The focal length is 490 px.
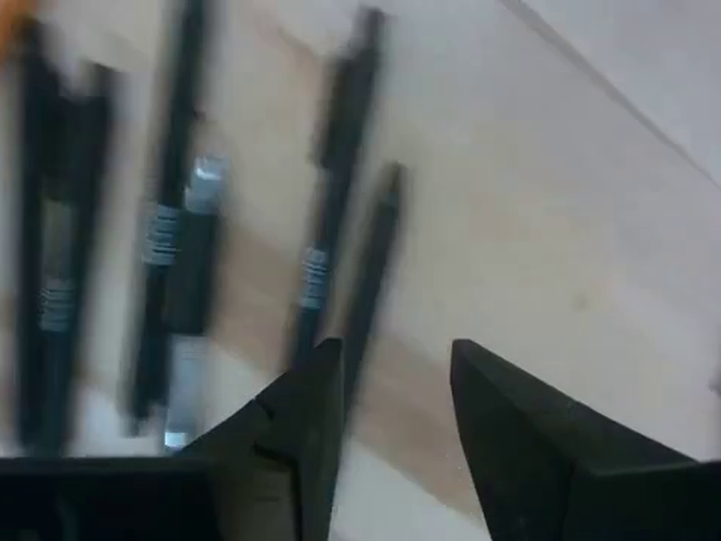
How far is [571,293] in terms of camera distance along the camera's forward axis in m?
0.152

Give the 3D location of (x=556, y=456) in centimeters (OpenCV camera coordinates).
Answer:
(2.5, 2.3, 6.1)

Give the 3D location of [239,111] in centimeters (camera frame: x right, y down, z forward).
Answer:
(-3.5, -4.5, 13.9)

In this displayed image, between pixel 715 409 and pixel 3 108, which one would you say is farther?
pixel 715 409

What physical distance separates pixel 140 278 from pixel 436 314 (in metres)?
0.095

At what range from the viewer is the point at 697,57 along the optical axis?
131 mm

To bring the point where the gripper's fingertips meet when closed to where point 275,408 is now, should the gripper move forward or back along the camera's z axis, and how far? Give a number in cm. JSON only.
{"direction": "back", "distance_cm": 3.8}

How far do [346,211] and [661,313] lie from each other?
0.103 m

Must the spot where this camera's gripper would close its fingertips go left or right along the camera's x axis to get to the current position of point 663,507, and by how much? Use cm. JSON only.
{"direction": "right", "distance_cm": 1.9}

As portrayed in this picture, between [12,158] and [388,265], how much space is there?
4.66 inches

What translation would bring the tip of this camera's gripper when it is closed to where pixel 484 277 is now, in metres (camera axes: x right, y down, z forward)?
(0.030, -0.017, 0.043)

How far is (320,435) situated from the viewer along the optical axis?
2.86 inches

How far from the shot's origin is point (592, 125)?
13.7cm

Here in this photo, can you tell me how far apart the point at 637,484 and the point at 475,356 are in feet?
0.156

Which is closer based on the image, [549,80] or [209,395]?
[549,80]

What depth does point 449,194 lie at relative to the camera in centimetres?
14.4

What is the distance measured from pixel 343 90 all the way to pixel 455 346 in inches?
3.03

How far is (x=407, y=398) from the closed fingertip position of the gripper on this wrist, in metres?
0.062

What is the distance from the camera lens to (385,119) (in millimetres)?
139

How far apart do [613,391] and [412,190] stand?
95 mm

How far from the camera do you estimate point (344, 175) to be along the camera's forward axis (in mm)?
139

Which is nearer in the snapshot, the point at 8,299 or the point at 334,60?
the point at 334,60

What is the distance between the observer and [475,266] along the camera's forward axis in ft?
0.495

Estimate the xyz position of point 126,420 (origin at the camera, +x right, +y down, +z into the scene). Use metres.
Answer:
(-0.084, 0.053, 0.172)

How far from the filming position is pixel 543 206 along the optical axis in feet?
0.474
